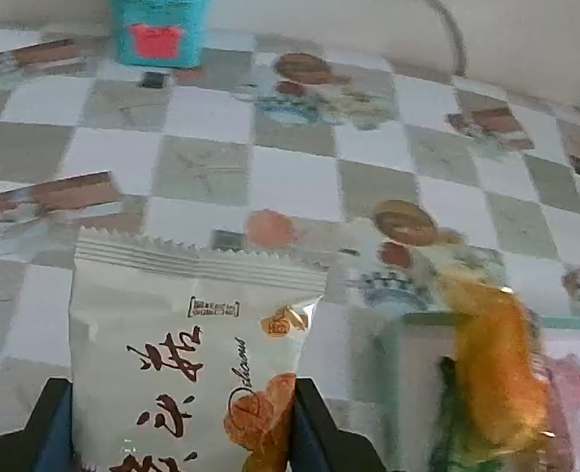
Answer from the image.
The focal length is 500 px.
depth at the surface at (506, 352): 23.5 centimetres
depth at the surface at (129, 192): 31.6 centimetres
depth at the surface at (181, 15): 35.0 centimetres
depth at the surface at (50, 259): 27.5 centimetres
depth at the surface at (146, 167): 33.1 centimetres
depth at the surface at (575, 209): 42.1 centimetres
